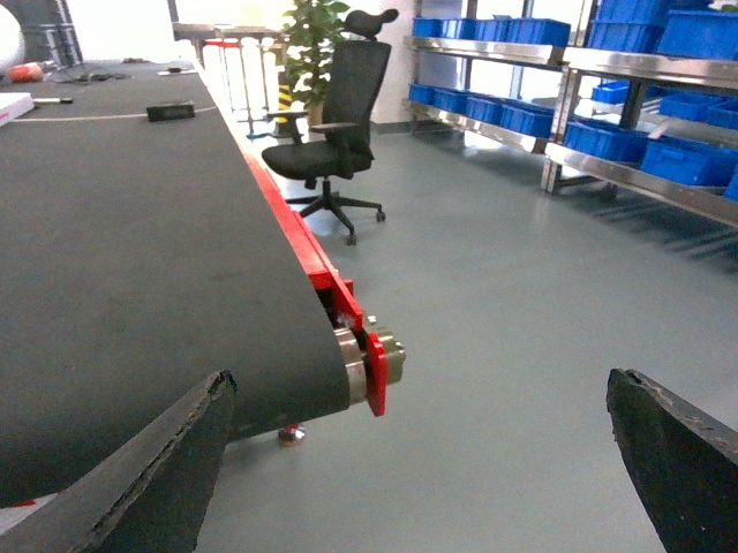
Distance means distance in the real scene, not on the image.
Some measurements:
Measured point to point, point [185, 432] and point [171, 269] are 57 centimeters apart.
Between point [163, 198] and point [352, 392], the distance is 57 centimeters.
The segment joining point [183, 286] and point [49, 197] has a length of 47 centimeters.
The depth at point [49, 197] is 83 centimeters.
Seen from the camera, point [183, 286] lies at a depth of 56 centimeters.
